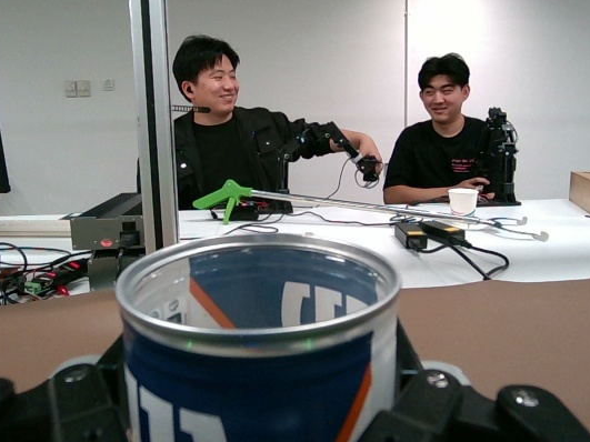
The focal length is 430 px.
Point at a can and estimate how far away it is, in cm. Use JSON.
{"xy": [260, 335], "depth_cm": 9.6}
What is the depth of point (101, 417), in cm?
8.6
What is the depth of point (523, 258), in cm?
80.7
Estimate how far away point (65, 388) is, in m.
0.104
